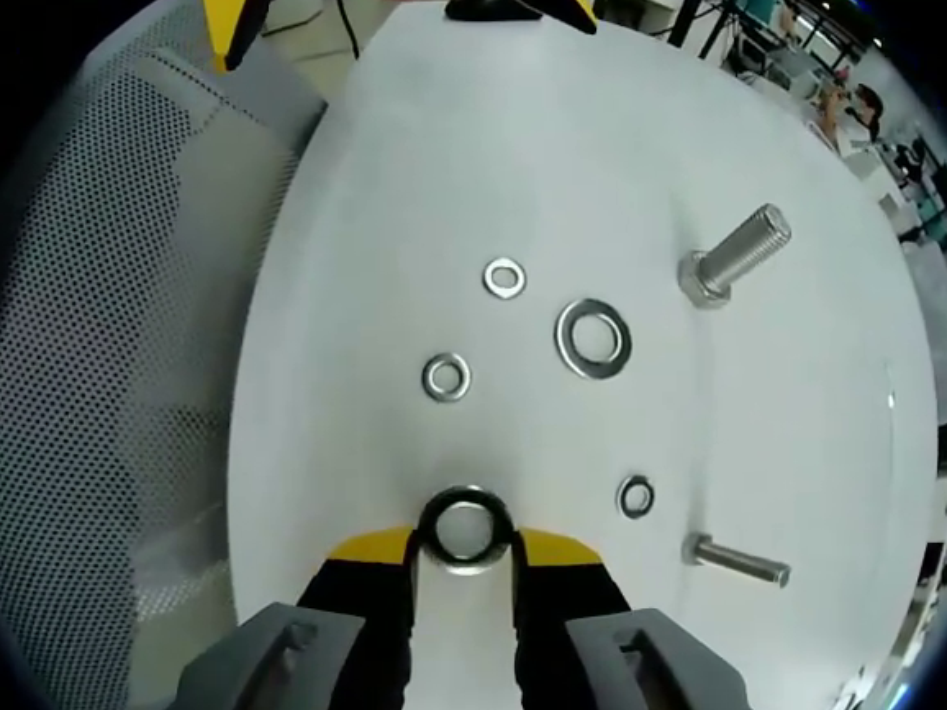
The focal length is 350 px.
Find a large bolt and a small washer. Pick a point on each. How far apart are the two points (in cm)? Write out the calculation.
Large bolt: at (710, 273), depth ≈ 12.8 cm
Small washer: at (507, 291), depth ≈ 14.7 cm
Offset across the image ≈ 10.2 cm
Depth offset = 14.7 - 12.8 = 1.9 cm
Straight-line distance = √(offset across the image² + depth offset²) = √(10.2² + 1.9²) = 10.4 cm
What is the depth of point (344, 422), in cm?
13.7
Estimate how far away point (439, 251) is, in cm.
15.2
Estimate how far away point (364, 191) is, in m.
0.16
